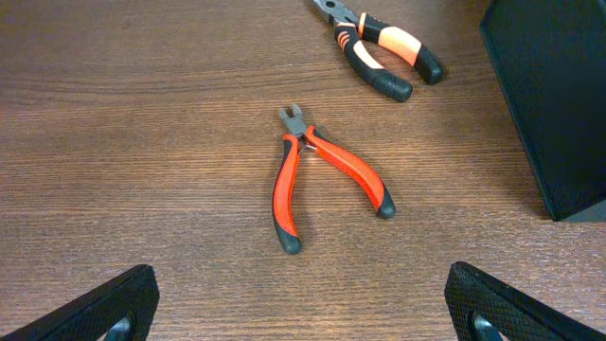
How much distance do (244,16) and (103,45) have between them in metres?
0.140

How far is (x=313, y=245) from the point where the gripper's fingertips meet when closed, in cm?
9.5

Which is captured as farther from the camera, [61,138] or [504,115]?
[61,138]

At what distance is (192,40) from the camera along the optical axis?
290 mm

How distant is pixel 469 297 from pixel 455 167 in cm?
14.1

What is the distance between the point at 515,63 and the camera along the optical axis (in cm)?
21.5

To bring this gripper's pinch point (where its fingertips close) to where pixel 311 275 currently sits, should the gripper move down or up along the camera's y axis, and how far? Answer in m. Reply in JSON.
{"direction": "down", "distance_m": 0.027}

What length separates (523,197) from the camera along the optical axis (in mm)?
193

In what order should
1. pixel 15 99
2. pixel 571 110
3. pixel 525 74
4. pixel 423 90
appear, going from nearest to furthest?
pixel 571 110
pixel 525 74
pixel 423 90
pixel 15 99

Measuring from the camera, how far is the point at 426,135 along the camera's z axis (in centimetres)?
22.0

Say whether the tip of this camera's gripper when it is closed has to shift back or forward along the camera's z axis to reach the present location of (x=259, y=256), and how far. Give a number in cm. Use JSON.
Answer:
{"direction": "forward", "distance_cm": 9.3}

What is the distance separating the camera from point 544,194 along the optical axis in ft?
0.619

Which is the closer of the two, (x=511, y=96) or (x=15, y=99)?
(x=511, y=96)

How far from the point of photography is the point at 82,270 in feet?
0.628

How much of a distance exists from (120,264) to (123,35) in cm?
23.0

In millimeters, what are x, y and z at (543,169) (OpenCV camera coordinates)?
(150, -1, 189)

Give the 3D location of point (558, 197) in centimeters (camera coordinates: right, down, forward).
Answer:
(14.9, 1.5, 17.8)

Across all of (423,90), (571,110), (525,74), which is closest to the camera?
(571,110)

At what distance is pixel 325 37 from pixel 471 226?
198mm

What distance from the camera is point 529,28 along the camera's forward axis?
0.199 metres

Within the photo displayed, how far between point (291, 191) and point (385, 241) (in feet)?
0.216

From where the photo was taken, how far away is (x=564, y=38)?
170mm

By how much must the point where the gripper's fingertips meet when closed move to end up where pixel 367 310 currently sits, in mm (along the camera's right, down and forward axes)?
(36, 43, 74)

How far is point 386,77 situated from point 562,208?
0.137m

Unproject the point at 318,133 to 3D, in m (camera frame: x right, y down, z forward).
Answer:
(0.011, -0.028, 0.224)

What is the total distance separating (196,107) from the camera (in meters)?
0.249
